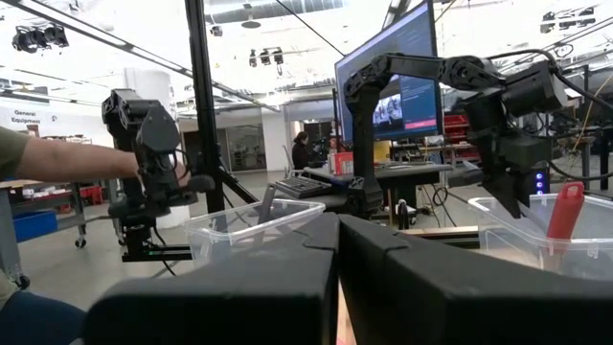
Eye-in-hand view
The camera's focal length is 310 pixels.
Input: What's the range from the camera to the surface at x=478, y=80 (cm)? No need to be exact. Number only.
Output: 50
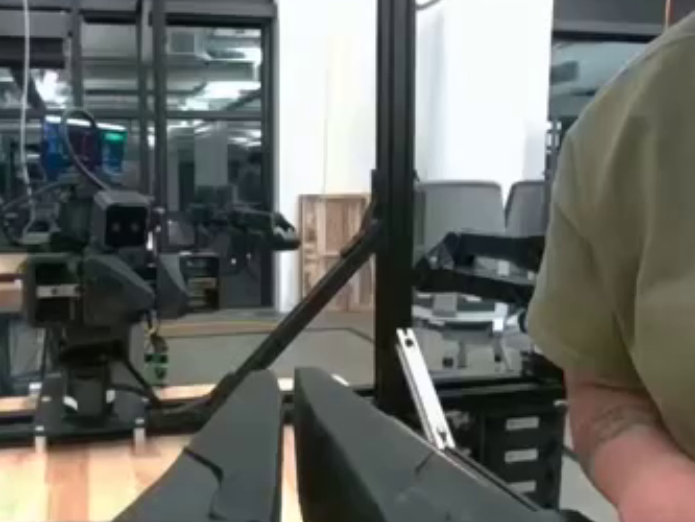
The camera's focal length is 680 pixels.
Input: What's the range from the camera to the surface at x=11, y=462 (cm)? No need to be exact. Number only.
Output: 68
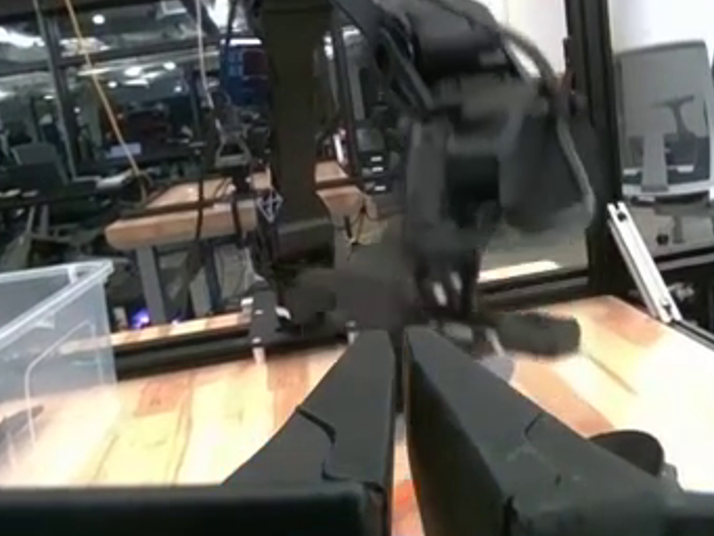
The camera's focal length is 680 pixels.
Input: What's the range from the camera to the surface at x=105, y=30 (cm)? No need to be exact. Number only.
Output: 464
